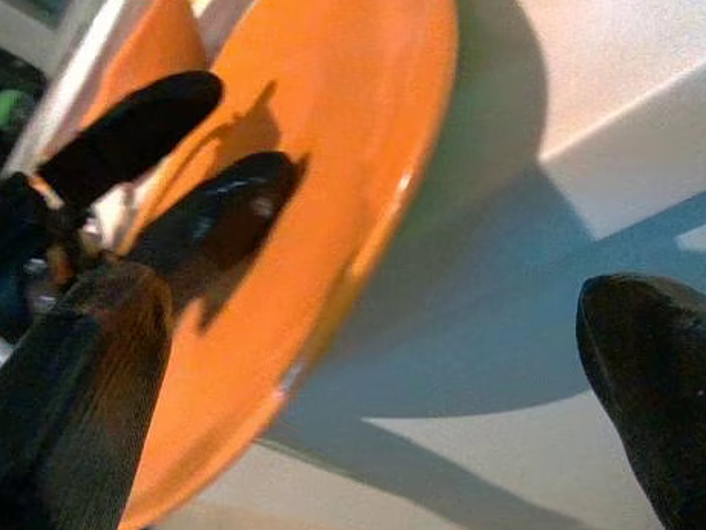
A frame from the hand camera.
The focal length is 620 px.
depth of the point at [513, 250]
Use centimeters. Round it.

16 cm

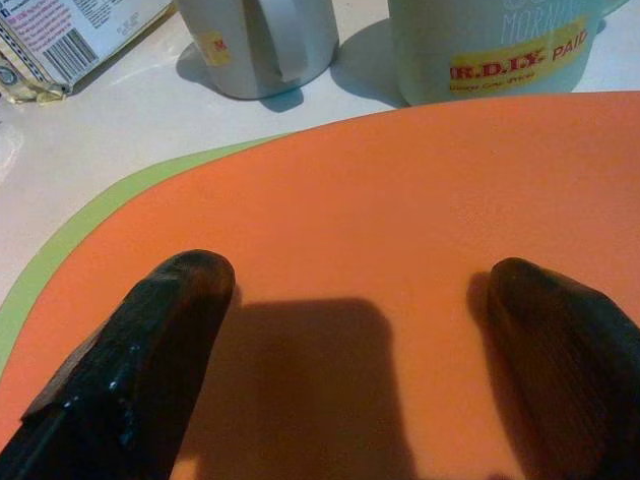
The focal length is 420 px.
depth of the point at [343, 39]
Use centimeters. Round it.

23 cm

